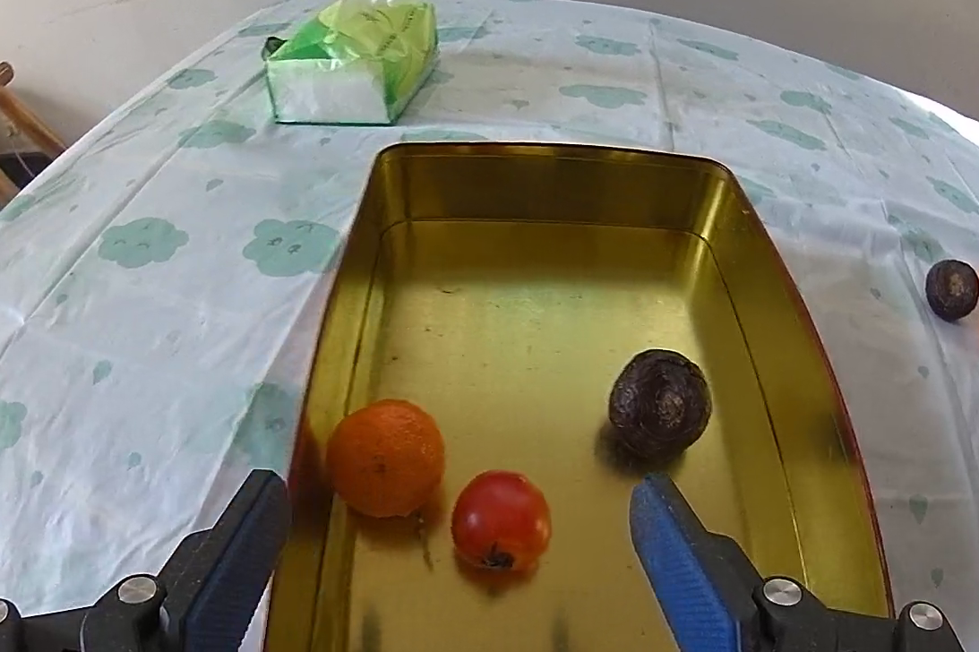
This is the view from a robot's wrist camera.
Of the gold tin at x=545, y=173 and the dark purple fruit at x=659, y=403, the shallower in depth is the dark purple fruit.
A gripper closing on the red tomato at x=500, y=519 needs an opening of about 3.0 centimetres.
The vector from the green tissue pack at x=354, y=70 to the red tomato at x=500, y=519 has a length of 29.9 centimetres.
The estimated distance from the gold tin at x=545, y=173 to the dark purple fruit at x=659, y=403 is 12.9 centimetres.
